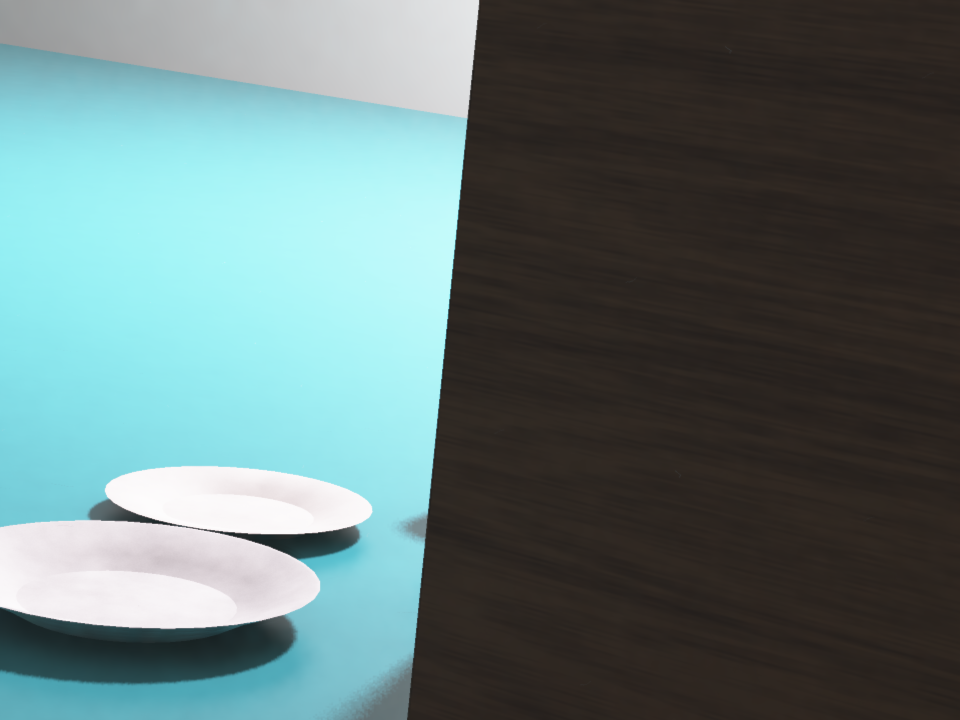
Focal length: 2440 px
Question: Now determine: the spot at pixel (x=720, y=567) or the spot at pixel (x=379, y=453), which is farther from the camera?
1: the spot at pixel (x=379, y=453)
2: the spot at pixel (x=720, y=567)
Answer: 1

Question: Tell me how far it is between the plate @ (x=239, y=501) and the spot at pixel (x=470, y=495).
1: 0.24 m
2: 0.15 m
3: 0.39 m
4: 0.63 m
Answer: 4

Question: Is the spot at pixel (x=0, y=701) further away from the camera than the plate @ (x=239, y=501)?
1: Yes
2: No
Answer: 2

